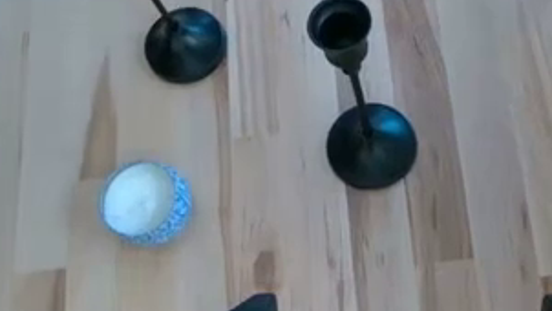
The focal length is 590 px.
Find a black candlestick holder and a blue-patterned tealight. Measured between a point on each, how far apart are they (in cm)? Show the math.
Black candlestick holder: at (189, 37), depth ≈ 47.7 cm
Blue-patterned tealight: at (147, 189), depth ≈ 43.6 cm
Gap across the image ≈ 12.6 cm
Depth gap = 47.7 − 43.6 = 4.1 cm
Straight-line distance = √(gap across the image² + depth gap²) = √(12.6² + 4.1²) = 13.3 cm
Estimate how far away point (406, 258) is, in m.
0.436
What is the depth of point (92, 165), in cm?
47.7
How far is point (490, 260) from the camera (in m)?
0.430
